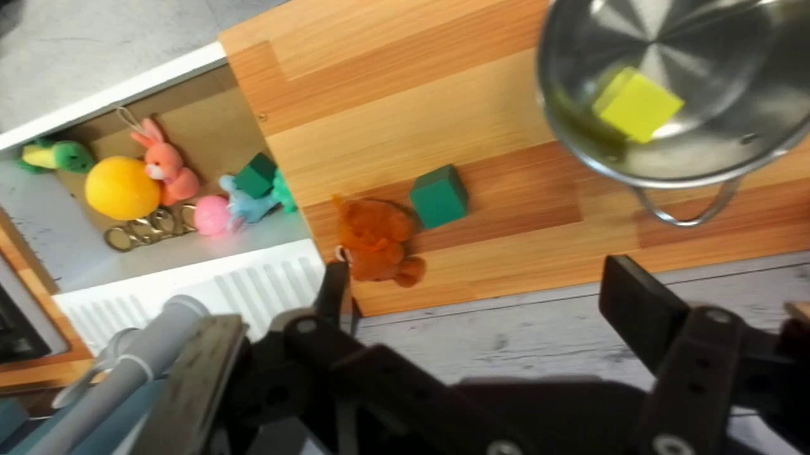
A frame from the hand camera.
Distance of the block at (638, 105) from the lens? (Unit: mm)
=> 242
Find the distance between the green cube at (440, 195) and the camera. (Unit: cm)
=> 30
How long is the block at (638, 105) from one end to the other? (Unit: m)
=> 0.04
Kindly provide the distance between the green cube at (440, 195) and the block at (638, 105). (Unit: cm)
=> 12
